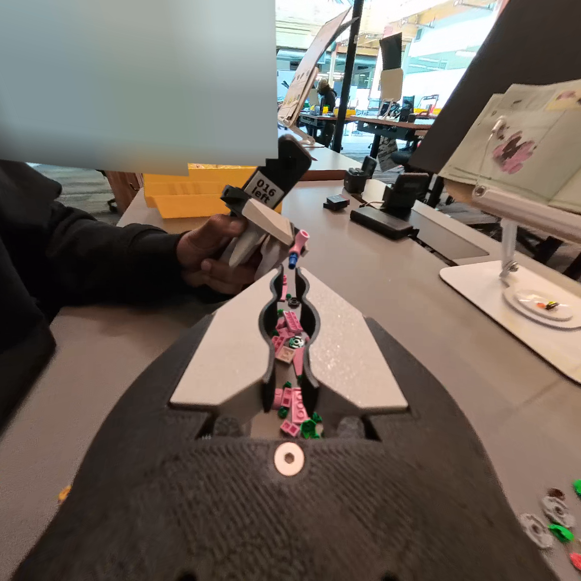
Estimate the true distance between the stand @ (510, 245) and the yellow bin @ (195, 192).
55.1 cm
What's the z-distance of the stand @ (510, 245) from the camera?
35.0 cm
How far does the camera sit from the yellow bin @ (195, 192)?
50.2 cm
How far back from the lens is the surface at (204, 293)?
29.6 cm
Which lies at the greater depth: the surface at (124, 216) or the surface at (429, 379)?
the surface at (124, 216)
Of the surface at (292, 241) and the surface at (201, 216), which is a longer way from the camera?
the surface at (201, 216)
what's the real distance the surface at (565, 494) to the surface at (124, 216)
73.0 cm
